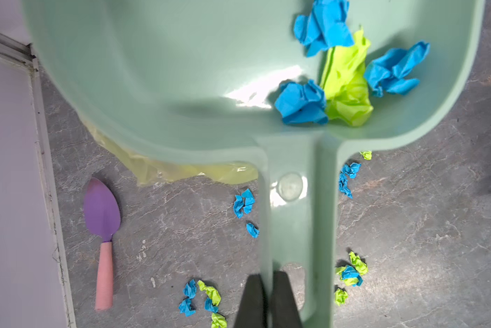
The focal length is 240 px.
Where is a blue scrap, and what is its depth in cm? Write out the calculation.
Pixel: (321, 31)
Endpoints: (295, 21), (347, 14)
Apparent size = √((347 - 295)² + (21 - 14)²) = 52 px
True size ≈ 2.2 cm
Distance from the camera = focal length × true size / apparent size = 240 × 2.2 / 52 = 10.2 cm
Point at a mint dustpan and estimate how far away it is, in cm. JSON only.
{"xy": [167, 46], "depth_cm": 9.4}
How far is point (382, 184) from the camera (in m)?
0.388
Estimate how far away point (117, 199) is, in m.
0.445
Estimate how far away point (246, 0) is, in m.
0.096
